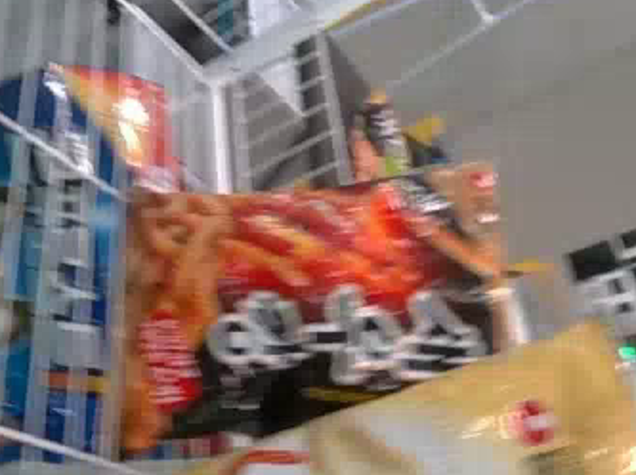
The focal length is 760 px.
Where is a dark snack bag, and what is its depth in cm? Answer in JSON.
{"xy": [279, 308], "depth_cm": 36.1}
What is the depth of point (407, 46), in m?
2.030
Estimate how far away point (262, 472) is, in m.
0.316
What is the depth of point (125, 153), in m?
0.494
